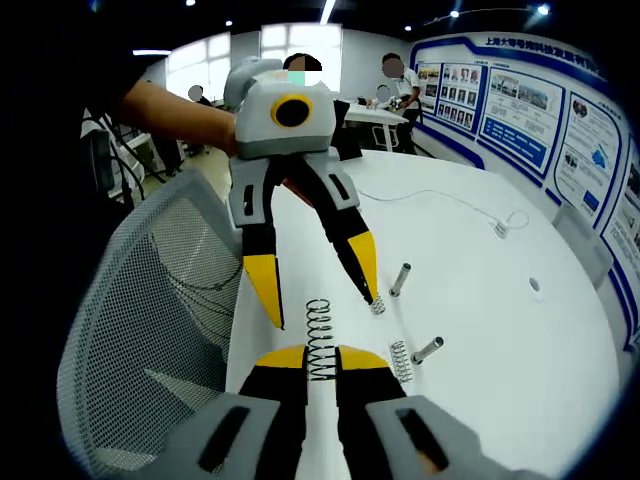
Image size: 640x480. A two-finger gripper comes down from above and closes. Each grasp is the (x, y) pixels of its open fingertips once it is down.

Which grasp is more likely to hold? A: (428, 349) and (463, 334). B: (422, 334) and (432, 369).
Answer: B

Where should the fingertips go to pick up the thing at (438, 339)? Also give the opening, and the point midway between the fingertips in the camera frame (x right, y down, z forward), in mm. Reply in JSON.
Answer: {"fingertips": [[424, 338], [429, 365]], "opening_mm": 33, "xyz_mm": [114, 116, 194]}

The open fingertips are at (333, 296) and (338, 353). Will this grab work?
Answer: No

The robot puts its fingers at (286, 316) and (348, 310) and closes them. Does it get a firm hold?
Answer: No

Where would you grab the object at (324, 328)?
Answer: [[300, 322], [337, 319]]

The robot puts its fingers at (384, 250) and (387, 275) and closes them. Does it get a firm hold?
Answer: No

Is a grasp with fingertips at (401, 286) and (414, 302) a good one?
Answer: No

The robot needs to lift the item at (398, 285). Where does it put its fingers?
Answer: [[389, 275], [410, 286]]

